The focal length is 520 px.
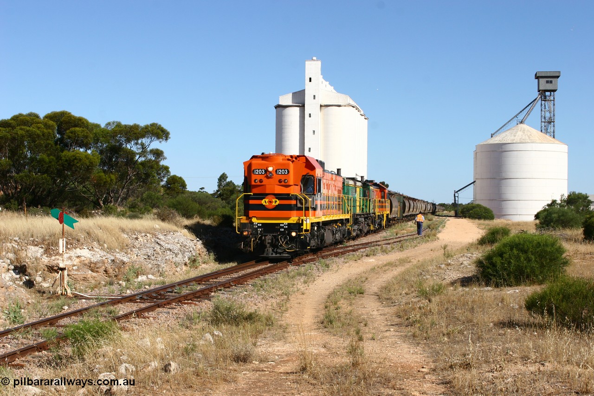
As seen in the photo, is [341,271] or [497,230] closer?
[341,271]

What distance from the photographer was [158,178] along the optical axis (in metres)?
37.9

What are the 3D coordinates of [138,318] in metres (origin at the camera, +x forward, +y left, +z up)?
(10.66, 3.27, -2.48)

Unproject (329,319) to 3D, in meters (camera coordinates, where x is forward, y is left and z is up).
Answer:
(10.66, -0.67, -2.50)

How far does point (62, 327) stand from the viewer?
397 inches

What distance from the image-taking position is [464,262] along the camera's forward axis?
733 inches

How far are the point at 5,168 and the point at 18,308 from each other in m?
18.3

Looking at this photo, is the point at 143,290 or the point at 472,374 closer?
the point at 472,374

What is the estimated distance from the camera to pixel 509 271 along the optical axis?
1359cm

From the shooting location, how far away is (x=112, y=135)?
34.4 meters

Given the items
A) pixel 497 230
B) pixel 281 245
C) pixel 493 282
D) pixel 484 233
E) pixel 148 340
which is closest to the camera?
pixel 148 340

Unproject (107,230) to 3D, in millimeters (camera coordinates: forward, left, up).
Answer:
(19328, 7051, -1211)

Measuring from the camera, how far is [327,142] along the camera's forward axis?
6731 centimetres

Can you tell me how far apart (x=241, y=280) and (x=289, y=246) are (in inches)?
198

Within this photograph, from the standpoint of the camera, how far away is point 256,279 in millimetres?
16484

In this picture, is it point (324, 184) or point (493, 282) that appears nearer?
point (493, 282)

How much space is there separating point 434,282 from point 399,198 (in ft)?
123

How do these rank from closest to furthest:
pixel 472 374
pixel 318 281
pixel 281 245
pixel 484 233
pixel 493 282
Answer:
pixel 472 374, pixel 493 282, pixel 318 281, pixel 281 245, pixel 484 233

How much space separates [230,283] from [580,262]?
36.4ft

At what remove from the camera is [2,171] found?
27516 mm

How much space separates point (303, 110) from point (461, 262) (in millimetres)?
50426

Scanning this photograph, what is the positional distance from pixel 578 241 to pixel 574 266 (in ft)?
39.6

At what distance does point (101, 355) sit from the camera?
25.5 ft
